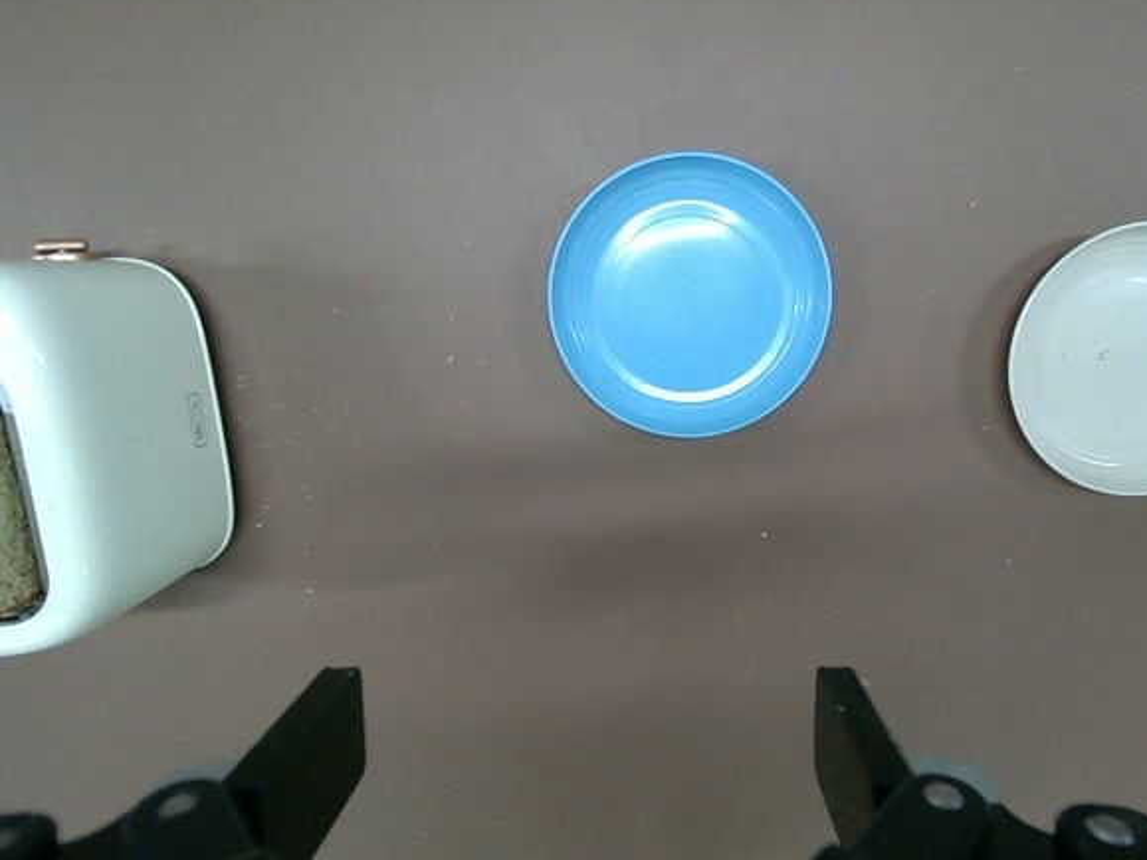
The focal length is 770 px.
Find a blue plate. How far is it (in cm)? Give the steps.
Pixel: (688, 270)
Endpoints: (690, 153), (690, 436)
Span in pixels = 436 - 153 = 283 px
Physical span: about 20.0 cm
Depth = focal length * physical span / span in pixels = 770 * 20.0 / 283 = 54.4 cm
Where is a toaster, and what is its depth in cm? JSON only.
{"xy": [115, 492], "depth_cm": 44.6}
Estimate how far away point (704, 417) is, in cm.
56.1
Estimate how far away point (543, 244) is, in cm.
55.6
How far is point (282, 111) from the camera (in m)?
0.542
